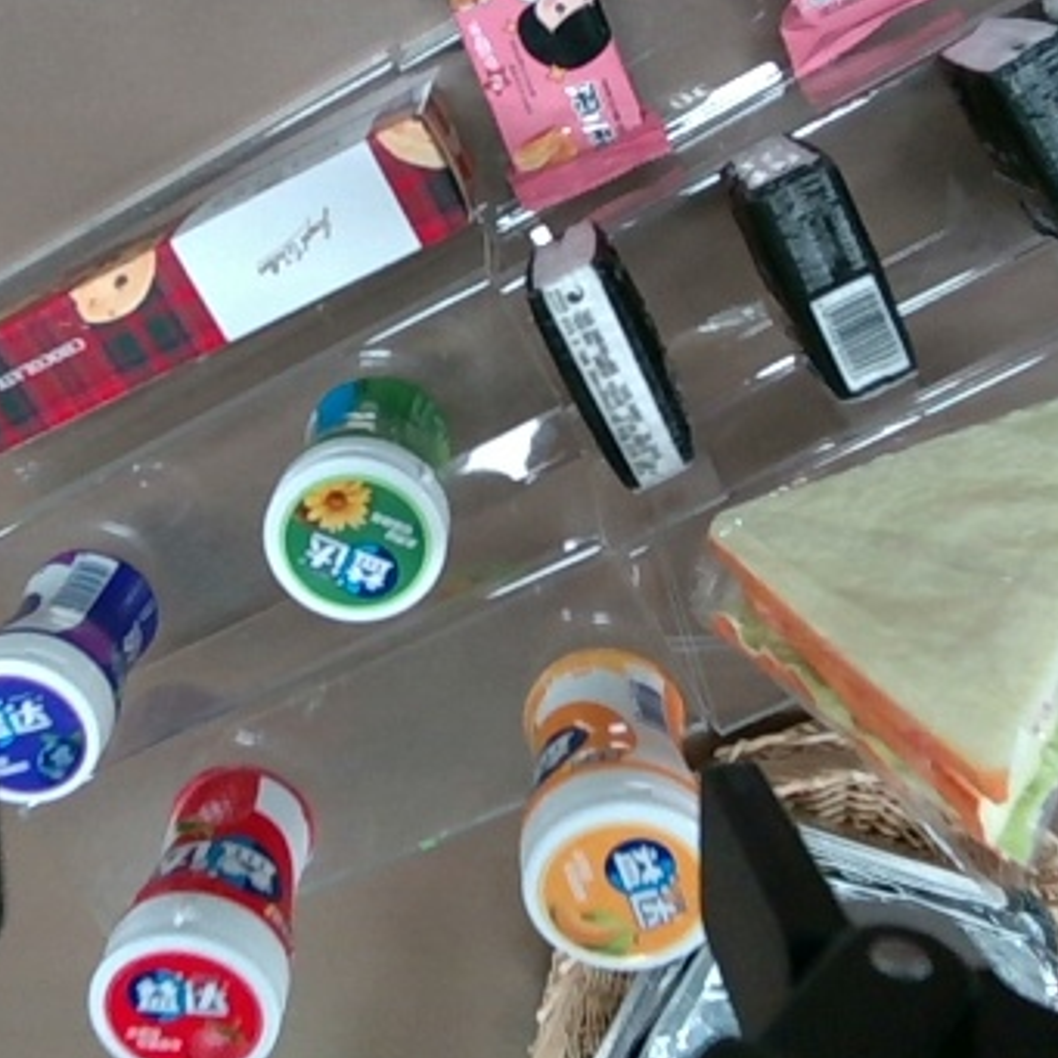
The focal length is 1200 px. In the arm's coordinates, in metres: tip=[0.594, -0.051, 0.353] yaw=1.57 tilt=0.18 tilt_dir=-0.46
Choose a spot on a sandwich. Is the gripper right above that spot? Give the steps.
Sandwich: pixel (950, 594)
Going straight down, the gripper lands at: (480, 259)
Error right in the image ~ 0.127 m
Error up in the image ~ -0.048 m
Image right, in the arm's axes = (cos(yaw), sin(yaw)) = (cos(1.57), sin(1.57)) = (0.001, 1.000)
Image up, in the arm's axes = (-sin(yaw), cos(yaw)) = (-1.000, 0.001)
Move = error right * image right + error up * image up = 0.127 * (0.001, 1.000) + (-0.048) * (-1.000, 0.001) = (0.048, 0.127) m
Goal = tip + move = (0.594, -0.051) + (0.048, 0.127) = (0.642, 0.076) m
Length of the move = sqrt(0.048**2 + 0.127**2) = 0.136 m
Lined up (within 0.02 m)? 0.136 >= 0.02, so no
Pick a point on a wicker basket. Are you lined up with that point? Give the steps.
Wicker basket: pixel (811, 764)
Going straight down, the gripper lands at: (480, 259)
Error right in the image ~ 0.140 m
Error up in the image ~ -0.216 m
Image right, in the arm's axes = (cos(yaw), sin(yaw)) = (cos(1.57), sin(1.57)) = (0.001, 1.000)
Image up, in the arm's axes = (-sin(yaw), cos(yaw)) = (-1.000, 0.001)
Move = error right * image right + error up * image up = 0.140 * (0.001, 1.000) + (-0.216) * (-1.000, 0.001) = (0.216, 0.140) m
Goal = tip + move = (0.594, -0.051) + (0.216, 0.140) = (0.810, 0.089) m
Length of the move = sqrt(0.216**2 + 0.140**2) = 0.257 m
Lined up (within 0.02 m)? 0.257 >= 0.02, so no
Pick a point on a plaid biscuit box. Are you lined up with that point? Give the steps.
Plaid biscuit box: pixel (330, 215)
Going straight down, the gripper lands at: (480, 259)
Error right in the image ~ -0.044 m
Error up in the image ~ 0.033 m
Image right, in the arm's axes = (cos(yaw), sin(yaw)) = (cos(1.57), sin(1.57)) = (0.001, 1.000)
Image up, in the arm's axes = (-sin(yaw), cos(yaw)) = (-1.000, 0.001)
Move = error right * image right + error up * image up = -0.044 * (0.001, 1.000) + 0.033 * (-1.000, 0.001) = (-0.033, -0.044) m
Goal = tip + move = (0.594, -0.051) + (-0.033, -0.044) = (0.561, -0.095) m
Length of the move = sqrt((-0.033)**2 + (-0.044)**2) = 0.055 m
Lined up (within 0.02 m)? 0.055 >= 0.02, so no
